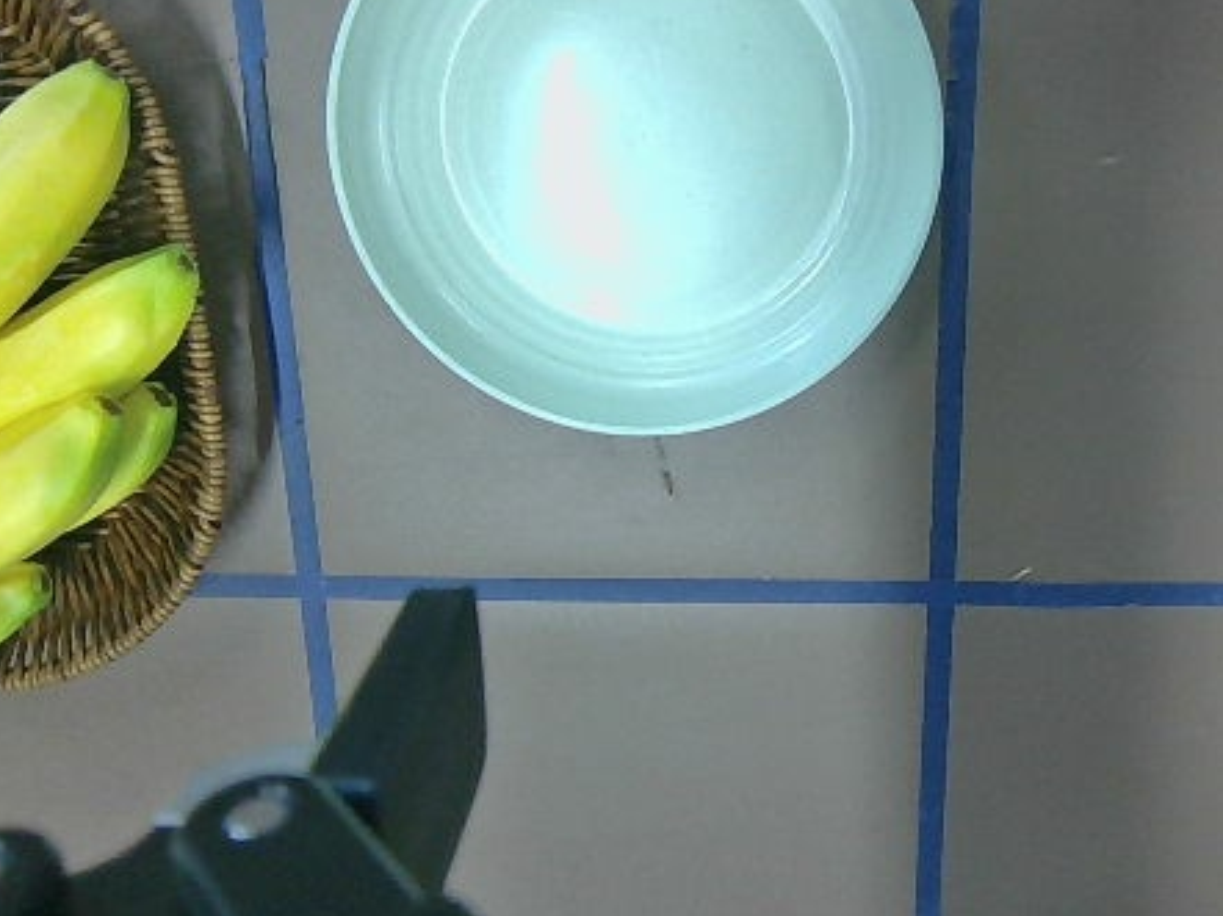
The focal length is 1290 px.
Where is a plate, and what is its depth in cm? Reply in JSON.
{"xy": [637, 101], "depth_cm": 43.1}
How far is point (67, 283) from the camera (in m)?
0.431
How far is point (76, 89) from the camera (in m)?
0.387
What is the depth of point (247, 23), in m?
0.433
